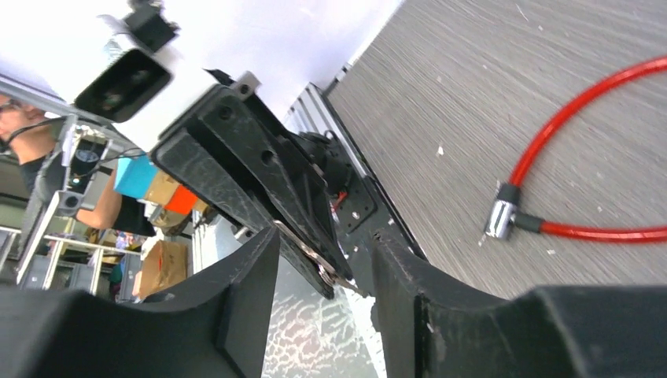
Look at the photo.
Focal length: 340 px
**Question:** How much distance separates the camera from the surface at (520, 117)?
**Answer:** It's roughly 15.7 inches from the lens.

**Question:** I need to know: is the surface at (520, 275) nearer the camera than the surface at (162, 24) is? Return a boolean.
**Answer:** False

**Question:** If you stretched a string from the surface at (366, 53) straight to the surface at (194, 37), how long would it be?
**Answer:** About 13.2 inches.

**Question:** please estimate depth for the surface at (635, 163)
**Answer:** Roughly 12.0 inches from the viewpoint.

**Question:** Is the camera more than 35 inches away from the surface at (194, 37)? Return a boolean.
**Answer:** False

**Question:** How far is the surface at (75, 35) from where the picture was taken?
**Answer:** It's about 5.9 inches away.

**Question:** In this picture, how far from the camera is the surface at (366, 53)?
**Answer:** 26.6 inches.

